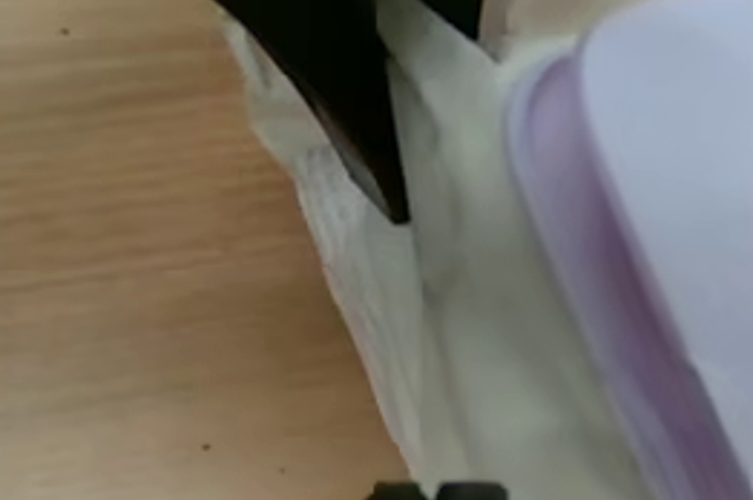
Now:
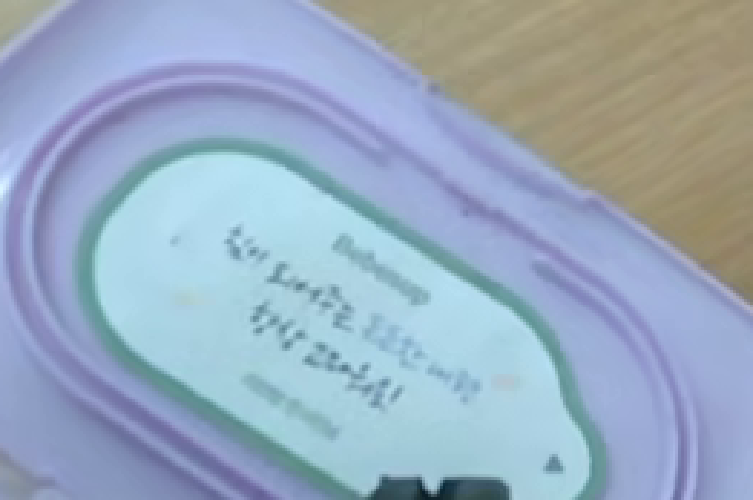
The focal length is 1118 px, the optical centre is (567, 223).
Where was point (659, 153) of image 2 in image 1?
out of view
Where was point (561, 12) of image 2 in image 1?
out of view
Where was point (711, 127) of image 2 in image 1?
out of view
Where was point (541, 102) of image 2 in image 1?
out of view
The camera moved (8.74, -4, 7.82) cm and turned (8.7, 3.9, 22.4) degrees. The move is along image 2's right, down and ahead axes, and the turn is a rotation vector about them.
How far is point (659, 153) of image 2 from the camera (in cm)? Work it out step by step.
In image 1: out of view, so can't triangulate
Estimated depth ≈ 21.7 cm
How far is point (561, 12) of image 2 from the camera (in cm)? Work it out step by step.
In image 1: out of view, so can't triangulate
Estimated depth ≈ 22.7 cm
